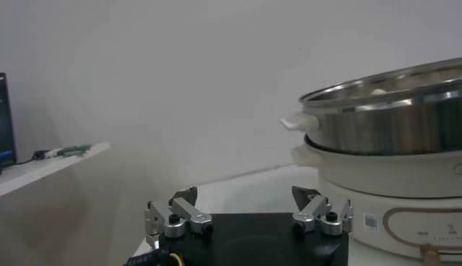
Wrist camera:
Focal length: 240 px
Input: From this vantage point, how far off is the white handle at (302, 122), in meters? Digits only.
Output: 0.350
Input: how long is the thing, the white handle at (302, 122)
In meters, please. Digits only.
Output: 0.058
